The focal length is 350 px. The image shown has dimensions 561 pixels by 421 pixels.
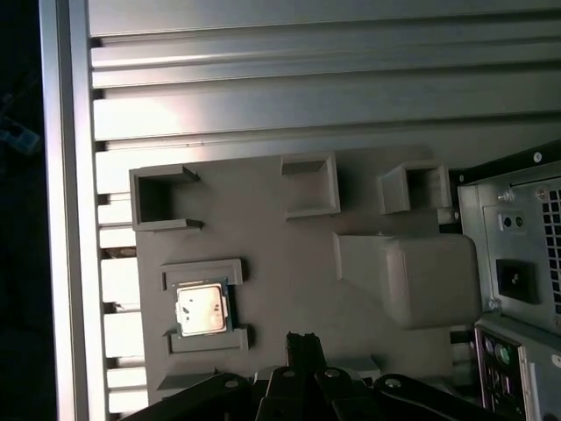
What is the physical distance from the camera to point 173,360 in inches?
9.57

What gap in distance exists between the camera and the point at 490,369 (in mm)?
227

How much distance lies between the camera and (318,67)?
261mm

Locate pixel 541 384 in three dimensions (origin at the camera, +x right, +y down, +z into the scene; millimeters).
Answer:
(140, 91, 185)

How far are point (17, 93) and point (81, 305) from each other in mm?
1168

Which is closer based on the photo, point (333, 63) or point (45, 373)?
point (333, 63)

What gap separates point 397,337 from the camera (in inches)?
9.70

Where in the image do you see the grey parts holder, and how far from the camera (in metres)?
(289, 254), 0.247 metres

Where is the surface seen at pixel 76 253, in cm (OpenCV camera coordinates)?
(-15.1, 2.8, 25.4)

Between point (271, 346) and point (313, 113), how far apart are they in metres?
0.172

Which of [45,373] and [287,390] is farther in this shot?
[45,373]

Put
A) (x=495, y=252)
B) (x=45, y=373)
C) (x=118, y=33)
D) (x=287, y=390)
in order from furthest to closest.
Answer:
(x=45, y=373)
(x=118, y=33)
(x=495, y=252)
(x=287, y=390)

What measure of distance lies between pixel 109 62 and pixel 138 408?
257 mm

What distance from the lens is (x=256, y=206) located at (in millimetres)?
248

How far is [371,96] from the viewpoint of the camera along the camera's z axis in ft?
0.853

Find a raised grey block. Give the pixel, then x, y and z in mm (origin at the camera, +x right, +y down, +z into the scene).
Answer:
[408, 276], at (40, 19, 109)

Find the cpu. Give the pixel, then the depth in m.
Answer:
[202,309], 0.232 m

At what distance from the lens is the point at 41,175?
3.495 ft

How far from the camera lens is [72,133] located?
0.259 m

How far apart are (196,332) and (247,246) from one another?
6.7 centimetres
